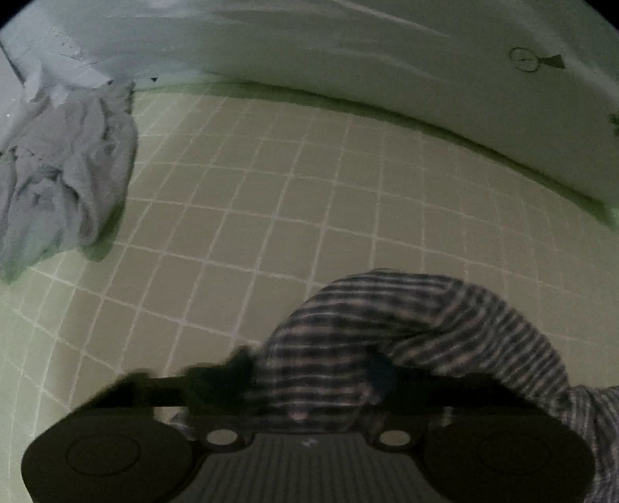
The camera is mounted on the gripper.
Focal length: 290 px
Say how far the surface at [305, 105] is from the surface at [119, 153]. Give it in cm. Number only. 18.7
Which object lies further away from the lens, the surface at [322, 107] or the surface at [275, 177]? surface at [322, 107]
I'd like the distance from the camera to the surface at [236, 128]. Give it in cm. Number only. 25.3
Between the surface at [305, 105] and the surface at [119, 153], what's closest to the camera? surface at [119, 153]
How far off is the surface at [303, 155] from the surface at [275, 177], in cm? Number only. 3.3
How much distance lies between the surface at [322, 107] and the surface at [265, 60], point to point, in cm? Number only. 8.7
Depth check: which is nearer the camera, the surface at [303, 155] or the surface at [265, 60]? surface at [303, 155]
